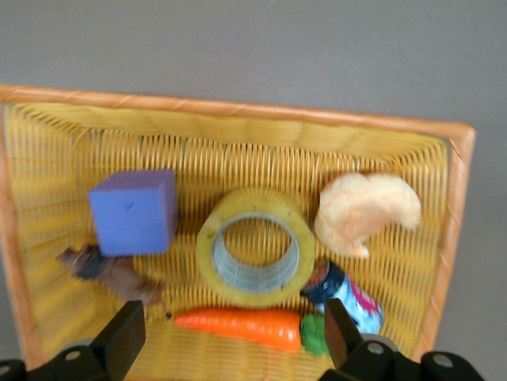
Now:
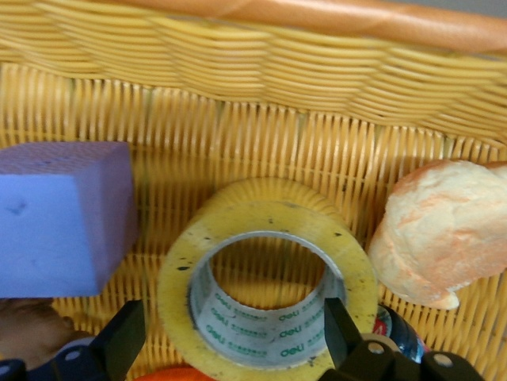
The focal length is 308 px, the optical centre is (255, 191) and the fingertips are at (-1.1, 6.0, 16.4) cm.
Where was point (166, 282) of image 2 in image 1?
[200, 245]
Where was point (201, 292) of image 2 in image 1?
[218, 253]
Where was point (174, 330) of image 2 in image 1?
[205, 272]
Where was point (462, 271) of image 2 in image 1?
[358, 231]
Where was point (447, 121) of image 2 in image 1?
[351, 149]
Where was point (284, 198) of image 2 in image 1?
[262, 196]
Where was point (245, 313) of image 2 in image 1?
[245, 266]
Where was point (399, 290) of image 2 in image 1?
[330, 244]
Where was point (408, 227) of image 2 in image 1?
[328, 209]
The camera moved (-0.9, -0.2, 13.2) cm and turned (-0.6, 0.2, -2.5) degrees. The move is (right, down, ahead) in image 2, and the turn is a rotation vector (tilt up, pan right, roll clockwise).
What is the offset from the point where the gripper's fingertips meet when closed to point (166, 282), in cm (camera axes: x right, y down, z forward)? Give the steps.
Same point in image 1: (200, 245)
Lens distortion: small
With the camera's turn undone = (200, 245) rotated by (0.6, -0.2, 2.5) degrees = (197, 239)
Parallax in y = 239 - 282 = -43 px
Pixels from centre = 239 - 191 = 48 px
Depth = (focal length * move down - pixels from centre * move ahead) / parallax = (308 * (-0.2) - 48 * 13.2) / (-43) = (-61.6 - 633.6) / (-43) = -695.2 / (-43) = 16.2 cm
Right of the camera = (x - centre x) * depth / focal length = (166 - 255) * 16.2 / 308 = -4.7 cm
Down from the camera = (y - centre y) * depth / focal length = (282 - 191) * 16.2 / 308 = 4.8 cm
Offset = (right, down, depth) - fingertips = (-4.7, 4.8, 16.2) - (-1.1, 6.0, 16.4) = (-3.6, -1.2, -0.2) cm
Between the fingers? maybe
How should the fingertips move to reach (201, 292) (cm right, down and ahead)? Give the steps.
Same point in image 1: (218, 253)
Lens distortion: small
With the camera's turn undone = (218, 253) rotated by (0.6, -0.2, 2.5) degrees = (214, 248)
Parallax in y = 248 - 292 = -44 px
Pixels from centre = 248 - 191 = 57 px
Depth = (focal length * move down - pixels from centre * move ahead) / parallax = (308 * (-0.2) - 57 * 13.2) / (-44) = (-61.6 - 752.4) / (-44) = -814 / (-44) = 18.5 cm
Right of the camera = (x - centre x) * depth / focal length = (201 - 255) * 18.5 / 308 = -3.2 cm
Down from the camera = (y - centre y) * depth / focal length = (292 - 191) * 18.5 / 308 = 6.1 cm
Offset = (right, down, depth) - fingertips = (-3.2, 6.1, 18.5) - (-1.1, 6.0, 16.4) = (-2.1, 0.1, 2.1) cm
Between the fingers? no
